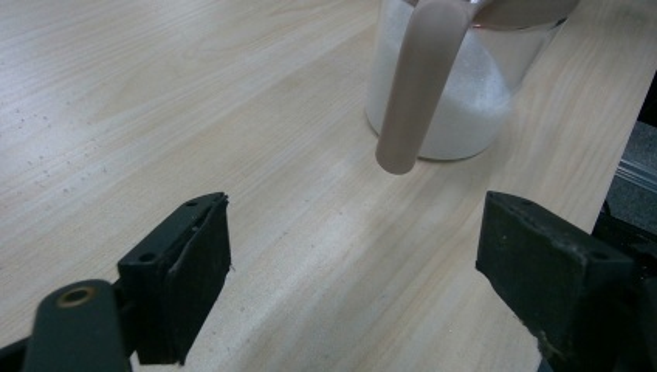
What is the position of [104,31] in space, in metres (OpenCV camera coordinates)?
(-0.167, -0.115, 0.248)

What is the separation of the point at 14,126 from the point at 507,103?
0.859 ft

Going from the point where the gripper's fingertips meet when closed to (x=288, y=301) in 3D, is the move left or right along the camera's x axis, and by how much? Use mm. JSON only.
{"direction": "left", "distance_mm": 26}

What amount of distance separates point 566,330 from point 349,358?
2.99 inches

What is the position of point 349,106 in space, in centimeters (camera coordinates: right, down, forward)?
(1.3, -5.0, 21.0)

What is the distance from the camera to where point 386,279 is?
143 mm

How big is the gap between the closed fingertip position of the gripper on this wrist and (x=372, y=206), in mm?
54

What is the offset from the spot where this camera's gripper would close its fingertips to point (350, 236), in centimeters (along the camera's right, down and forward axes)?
(0.1, 1.6, 4.2)

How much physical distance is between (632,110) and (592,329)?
232 mm

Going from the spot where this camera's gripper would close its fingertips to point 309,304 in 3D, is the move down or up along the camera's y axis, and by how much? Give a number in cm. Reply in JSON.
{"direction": "down", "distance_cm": 4.0}

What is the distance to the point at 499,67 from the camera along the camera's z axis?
14.1 centimetres

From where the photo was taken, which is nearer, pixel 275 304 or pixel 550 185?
pixel 275 304

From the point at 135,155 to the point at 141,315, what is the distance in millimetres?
140

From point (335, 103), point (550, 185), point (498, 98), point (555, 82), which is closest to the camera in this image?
point (498, 98)

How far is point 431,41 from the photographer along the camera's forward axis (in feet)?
0.345

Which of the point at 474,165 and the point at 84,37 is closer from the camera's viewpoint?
the point at 474,165

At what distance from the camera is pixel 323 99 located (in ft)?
0.698

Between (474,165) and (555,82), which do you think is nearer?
(474,165)

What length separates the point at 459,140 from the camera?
17.3cm

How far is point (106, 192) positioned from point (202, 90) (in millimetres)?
86

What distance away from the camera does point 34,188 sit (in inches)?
6.34

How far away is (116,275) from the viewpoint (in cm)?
13.9

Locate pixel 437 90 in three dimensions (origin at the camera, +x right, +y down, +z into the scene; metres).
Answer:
(0.038, -0.033, 0.116)

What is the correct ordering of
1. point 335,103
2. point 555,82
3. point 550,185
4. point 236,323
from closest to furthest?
1. point 236,323
2. point 550,185
3. point 335,103
4. point 555,82

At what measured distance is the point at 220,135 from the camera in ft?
0.623

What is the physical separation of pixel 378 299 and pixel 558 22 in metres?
0.125

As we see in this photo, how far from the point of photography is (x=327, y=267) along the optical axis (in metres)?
0.145
